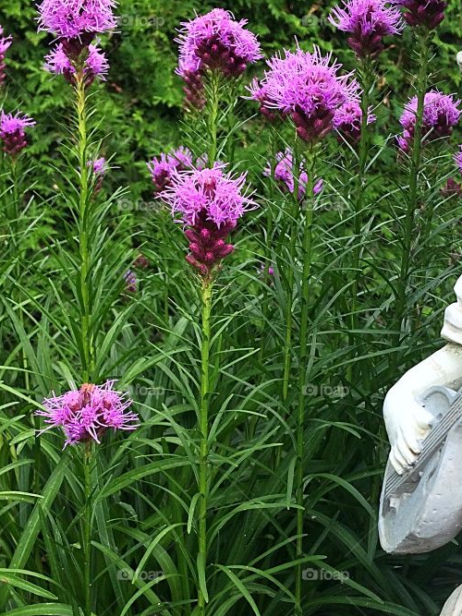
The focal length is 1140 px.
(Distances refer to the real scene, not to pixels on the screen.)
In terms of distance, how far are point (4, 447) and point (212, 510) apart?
0.64m

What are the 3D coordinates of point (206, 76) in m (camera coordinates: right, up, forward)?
(-0.06, 0.60, 2.97)

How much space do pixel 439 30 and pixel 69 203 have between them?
388cm

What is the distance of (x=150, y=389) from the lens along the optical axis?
121 inches

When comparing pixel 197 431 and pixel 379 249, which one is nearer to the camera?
pixel 197 431

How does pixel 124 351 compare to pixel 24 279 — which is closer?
pixel 124 351

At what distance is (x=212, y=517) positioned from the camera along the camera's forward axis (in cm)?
276

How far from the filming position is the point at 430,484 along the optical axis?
1.86 m

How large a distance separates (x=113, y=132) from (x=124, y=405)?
12.2ft

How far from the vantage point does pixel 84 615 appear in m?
2.36

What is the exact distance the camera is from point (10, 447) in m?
3.08

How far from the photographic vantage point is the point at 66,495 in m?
2.85

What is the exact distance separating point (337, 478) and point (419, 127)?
0.89m

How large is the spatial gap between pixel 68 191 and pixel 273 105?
56 cm

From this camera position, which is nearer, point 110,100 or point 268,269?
point 268,269

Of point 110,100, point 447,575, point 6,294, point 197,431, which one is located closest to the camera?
point 197,431

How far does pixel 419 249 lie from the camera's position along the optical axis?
315 cm

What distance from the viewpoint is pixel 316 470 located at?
9.29ft

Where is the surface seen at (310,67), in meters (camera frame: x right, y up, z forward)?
(0.17, 0.51, 2.44)

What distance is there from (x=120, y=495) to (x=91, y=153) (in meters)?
0.92

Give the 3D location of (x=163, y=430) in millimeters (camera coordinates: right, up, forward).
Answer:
(-177, -321, 2994)

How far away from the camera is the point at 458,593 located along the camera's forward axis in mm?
1942

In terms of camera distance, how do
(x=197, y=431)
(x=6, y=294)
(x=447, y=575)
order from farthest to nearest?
1. (x=6, y=294)
2. (x=447, y=575)
3. (x=197, y=431)
